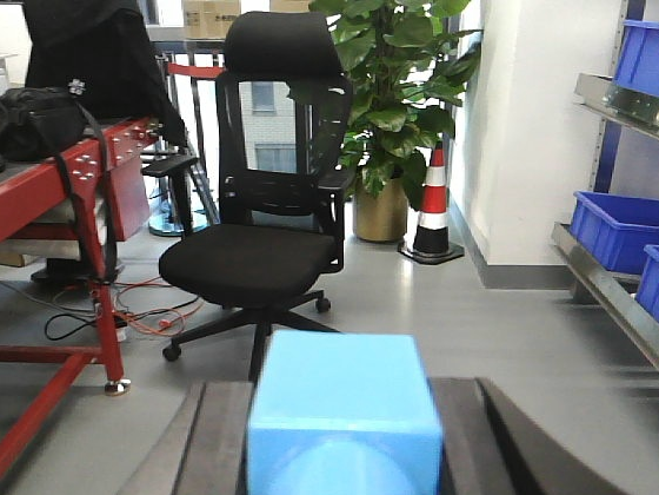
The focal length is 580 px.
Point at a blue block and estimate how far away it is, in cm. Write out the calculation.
Location: (344, 442)
Edge pixels: (247, 448), (440, 448)
Apparent size = 440 - 247 = 193 px
Physical size ≈ 2.8 cm
Distance = focal length · physical size / apparent size = 580 · 2.8 / 193 = 8.4 cm
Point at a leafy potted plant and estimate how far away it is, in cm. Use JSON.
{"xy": [404, 67], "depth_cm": 241.3}
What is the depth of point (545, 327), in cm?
209.6
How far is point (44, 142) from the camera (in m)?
1.43
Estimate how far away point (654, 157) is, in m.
2.09
